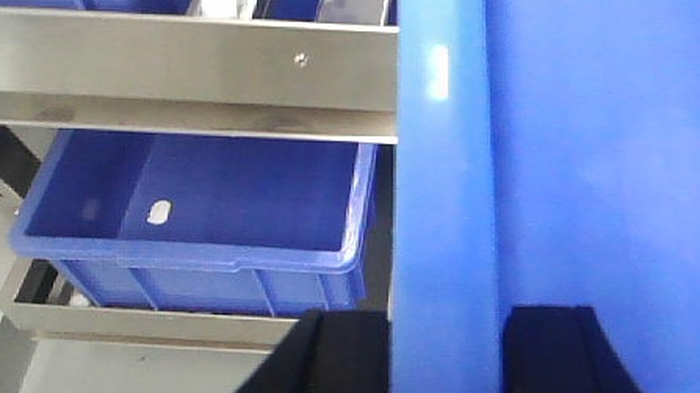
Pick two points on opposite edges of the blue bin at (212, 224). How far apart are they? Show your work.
Actual size ≈ 37.0 cm
Endpoints: (18, 214), (364, 232)
Size in the image = √((364 - 18)² + (232 - 214)²) = 346 px
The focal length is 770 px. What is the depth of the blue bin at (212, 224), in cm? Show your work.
Depth = focal length · actual size / size in the image = 770 · 37.0 / 346 = 82.3 cm
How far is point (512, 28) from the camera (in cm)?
31.9
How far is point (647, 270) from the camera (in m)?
0.276
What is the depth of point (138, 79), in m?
0.480
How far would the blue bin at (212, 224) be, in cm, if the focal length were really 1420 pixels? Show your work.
Depth = focal length · actual size / size in the image = 1420 · 37.0 / 346 = 151.8 cm
